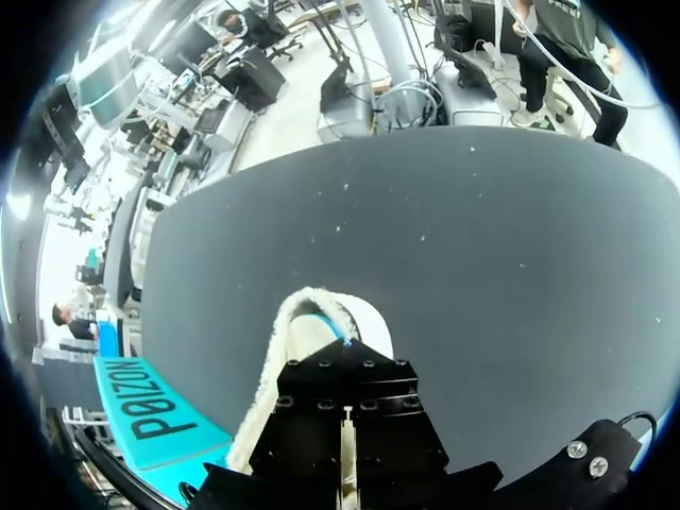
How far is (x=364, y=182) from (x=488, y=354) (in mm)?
178

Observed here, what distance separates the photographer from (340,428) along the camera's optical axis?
57mm

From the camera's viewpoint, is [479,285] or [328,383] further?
[479,285]

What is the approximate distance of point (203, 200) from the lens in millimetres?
313

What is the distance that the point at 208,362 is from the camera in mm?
235

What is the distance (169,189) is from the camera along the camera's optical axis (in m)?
1.99

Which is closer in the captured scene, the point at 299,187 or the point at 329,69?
the point at 299,187

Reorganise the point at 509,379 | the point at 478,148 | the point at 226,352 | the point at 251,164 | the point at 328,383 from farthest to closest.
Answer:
the point at 251,164
the point at 226,352
the point at 478,148
the point at 509,379
the point at 328,383

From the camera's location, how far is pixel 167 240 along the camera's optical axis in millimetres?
354

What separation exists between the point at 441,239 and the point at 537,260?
8.3cm

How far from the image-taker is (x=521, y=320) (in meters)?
0.12

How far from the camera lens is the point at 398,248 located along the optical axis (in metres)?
0.17

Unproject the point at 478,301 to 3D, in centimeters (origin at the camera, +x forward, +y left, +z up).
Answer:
(14.2, -9.6, -2.9)

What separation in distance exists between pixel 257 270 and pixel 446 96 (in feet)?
3.15

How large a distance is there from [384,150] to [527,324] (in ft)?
0.65

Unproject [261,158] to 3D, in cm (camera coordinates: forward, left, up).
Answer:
(139.3, 60.0, 72.6)

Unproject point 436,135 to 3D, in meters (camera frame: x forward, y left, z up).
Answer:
(0.180, -0.086, 0.121)

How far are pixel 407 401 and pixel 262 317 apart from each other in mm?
177

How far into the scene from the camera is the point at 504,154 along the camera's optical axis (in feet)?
0.49

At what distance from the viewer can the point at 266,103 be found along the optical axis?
1.58m

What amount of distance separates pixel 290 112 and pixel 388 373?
187.6cm

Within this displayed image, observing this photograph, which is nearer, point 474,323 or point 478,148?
point 474,323

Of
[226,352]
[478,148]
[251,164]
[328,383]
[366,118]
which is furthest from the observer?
[251,164]
